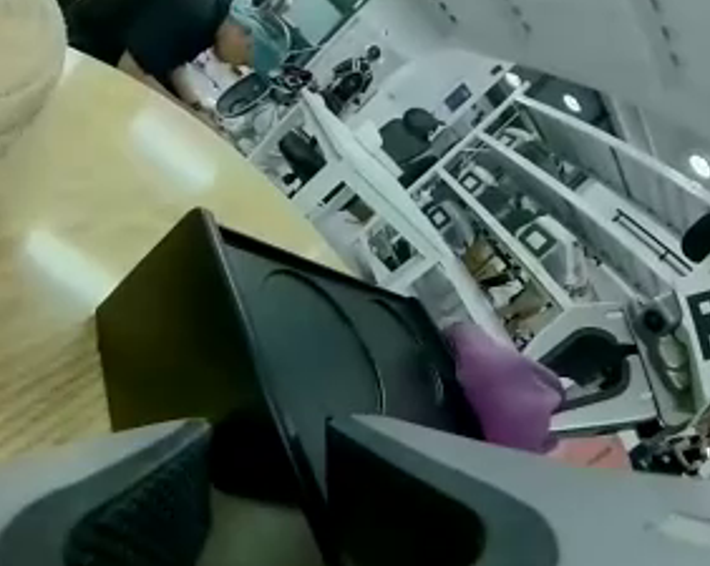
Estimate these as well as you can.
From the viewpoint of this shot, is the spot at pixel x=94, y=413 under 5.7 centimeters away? nope
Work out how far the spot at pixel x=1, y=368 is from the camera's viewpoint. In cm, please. The spot at pixel x=1, y=368 sits 10.2 centimeters from the camera.
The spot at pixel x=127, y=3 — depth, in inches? In this image, the depth of the spot at pixel x=127, y=3 is roughly 32.3 inches.
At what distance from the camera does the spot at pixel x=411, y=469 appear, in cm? In this image, the depth of the spot at pixel x=411, y=469 is roughly 7.9 centimeters.
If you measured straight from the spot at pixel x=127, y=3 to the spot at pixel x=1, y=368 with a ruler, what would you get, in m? The distance of the spot at pixel x=127, y=3 from the spot at pixel x=1, y=368 is about 1.251 meters.
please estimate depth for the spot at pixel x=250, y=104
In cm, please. The spot at pixel x=250, y=104 appears at a camera distance of 255.8 centimeters.
